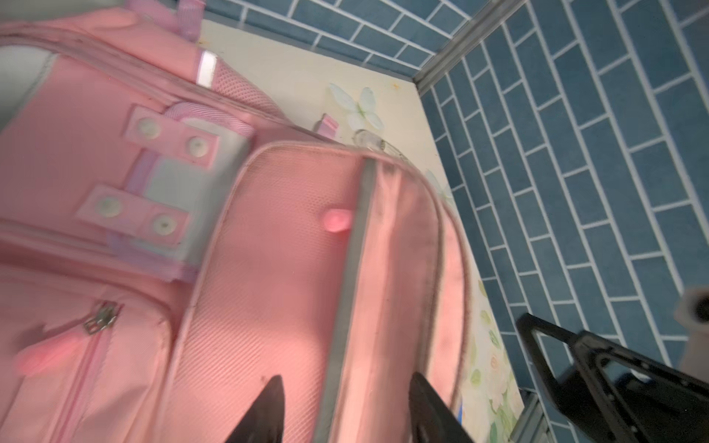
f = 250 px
Q: How far in the gripper's pointing direction does the bag at (220, 251) lie beyond the fingertips? Measure in millimeters. A rough figure will do. Leave out the unit.
A: 100
Q: I need to point straight at the bag at (220, 251). How much left/right, how much up/down? Measure in millimeters. A rough figure will do.
A: 89 to the left; 0 up
